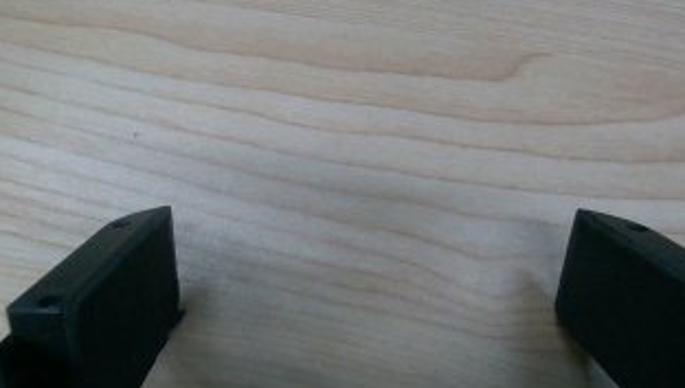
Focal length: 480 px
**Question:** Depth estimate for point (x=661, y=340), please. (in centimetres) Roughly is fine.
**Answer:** I'd say 7 cm.

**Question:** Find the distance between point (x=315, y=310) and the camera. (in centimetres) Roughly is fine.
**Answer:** I'd estimate 10 cm.

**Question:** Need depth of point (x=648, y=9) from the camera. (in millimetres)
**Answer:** 149 mm.

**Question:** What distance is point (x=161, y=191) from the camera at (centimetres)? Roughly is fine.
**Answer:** Somewhere near 11 cm.

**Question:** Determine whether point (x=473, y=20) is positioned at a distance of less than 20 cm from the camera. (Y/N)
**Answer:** Y.

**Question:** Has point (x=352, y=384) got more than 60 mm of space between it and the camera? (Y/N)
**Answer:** Y.

